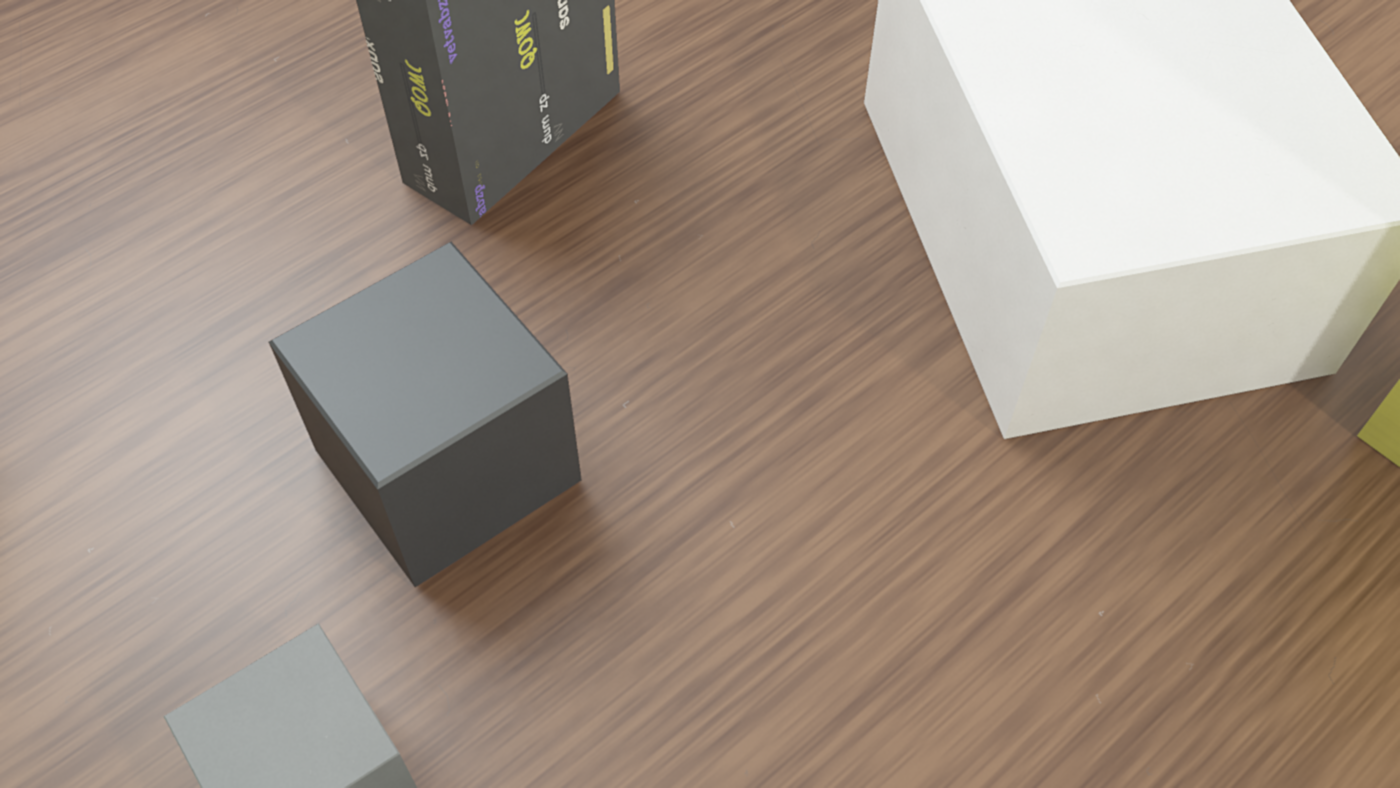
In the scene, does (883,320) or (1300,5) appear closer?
(883,320)

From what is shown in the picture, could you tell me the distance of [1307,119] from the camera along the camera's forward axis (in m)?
0.320

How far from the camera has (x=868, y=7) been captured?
43.4 cm

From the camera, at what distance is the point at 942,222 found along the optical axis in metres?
0.359

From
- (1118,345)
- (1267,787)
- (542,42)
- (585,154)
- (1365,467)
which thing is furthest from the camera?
(585,154)

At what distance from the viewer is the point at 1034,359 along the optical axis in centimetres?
31.5

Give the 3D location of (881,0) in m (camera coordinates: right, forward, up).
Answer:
(0.050, 0.375, 0.108)

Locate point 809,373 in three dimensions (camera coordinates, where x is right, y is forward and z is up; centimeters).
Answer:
(2.8, 35.5, 0.5)

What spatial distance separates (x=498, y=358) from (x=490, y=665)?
2.75 inches

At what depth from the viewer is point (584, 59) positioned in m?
0.386

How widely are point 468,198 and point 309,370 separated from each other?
0.305 feet

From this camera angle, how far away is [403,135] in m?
0.370

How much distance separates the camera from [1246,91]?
32.5cm

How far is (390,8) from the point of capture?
32.9 cm

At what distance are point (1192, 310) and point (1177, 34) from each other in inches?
2.88

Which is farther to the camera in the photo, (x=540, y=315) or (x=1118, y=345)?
(x=540, y=315)

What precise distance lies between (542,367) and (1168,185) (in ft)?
0.479

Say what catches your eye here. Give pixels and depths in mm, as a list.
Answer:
- block [433, 409]: 291 mm
